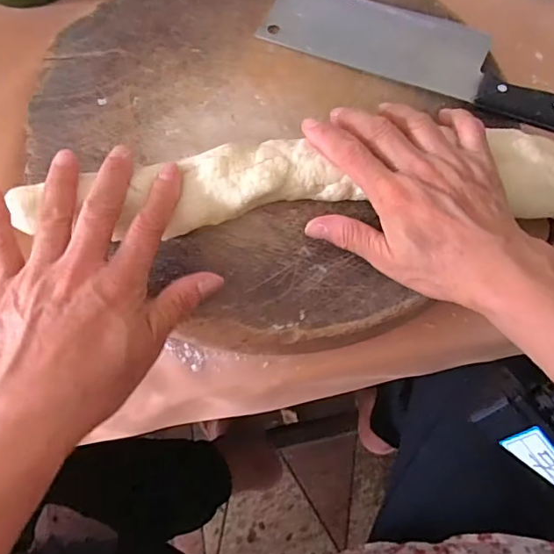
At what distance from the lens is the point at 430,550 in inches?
15.26

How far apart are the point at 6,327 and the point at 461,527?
364 mm

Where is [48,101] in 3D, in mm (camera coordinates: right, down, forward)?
(-167, -130, 363)

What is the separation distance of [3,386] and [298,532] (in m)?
0.821

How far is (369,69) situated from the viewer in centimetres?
37.7

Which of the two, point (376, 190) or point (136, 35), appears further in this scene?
point (136, 35)

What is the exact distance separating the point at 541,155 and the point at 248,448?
0.616m

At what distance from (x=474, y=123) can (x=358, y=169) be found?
0.259 ft

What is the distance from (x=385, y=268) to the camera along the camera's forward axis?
292mm

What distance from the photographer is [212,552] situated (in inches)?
36.43

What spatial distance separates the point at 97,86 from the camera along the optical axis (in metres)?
0.371

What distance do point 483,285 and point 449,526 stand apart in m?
0.244

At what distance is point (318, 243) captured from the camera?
0.315 m

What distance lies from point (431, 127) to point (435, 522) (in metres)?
0.315

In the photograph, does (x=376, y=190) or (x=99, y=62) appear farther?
(x=99, y=62)

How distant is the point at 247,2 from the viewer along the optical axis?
0.405 m

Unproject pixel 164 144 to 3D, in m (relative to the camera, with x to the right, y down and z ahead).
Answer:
(-0.079, -0.094, 0.346)

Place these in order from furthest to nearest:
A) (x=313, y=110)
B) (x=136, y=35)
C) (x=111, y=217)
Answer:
(x=136, y=35) > (x=313, y=110) > (x=111, y=217)

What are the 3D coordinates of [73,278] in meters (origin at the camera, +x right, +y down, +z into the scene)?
(-0.100, 0.000, 0.252)

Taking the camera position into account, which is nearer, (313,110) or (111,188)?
(111,188)

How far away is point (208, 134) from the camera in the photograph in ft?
1.145

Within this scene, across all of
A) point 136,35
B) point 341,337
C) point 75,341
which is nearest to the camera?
point 75,341

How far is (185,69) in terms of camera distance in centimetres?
37.6
